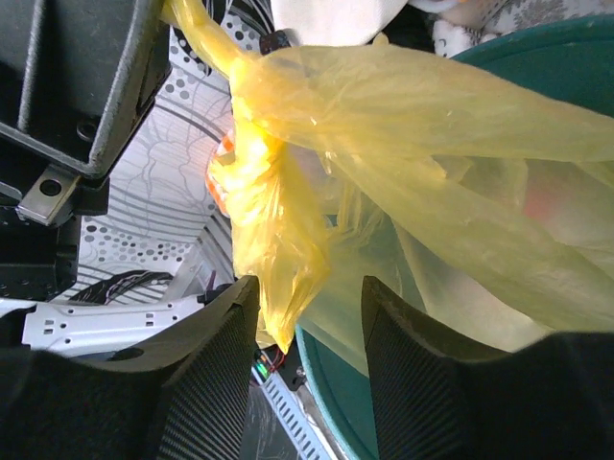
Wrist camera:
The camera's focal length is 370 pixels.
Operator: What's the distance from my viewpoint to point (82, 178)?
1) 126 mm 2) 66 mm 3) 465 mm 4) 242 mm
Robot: 1
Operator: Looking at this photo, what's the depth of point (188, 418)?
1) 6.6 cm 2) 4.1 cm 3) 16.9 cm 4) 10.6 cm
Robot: 1
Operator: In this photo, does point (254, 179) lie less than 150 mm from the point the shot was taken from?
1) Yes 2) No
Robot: 1
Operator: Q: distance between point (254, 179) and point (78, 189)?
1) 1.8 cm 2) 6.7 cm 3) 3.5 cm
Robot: 2
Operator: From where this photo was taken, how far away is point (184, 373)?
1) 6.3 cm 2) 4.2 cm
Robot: 1
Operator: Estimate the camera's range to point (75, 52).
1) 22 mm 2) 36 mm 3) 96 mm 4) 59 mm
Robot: 3
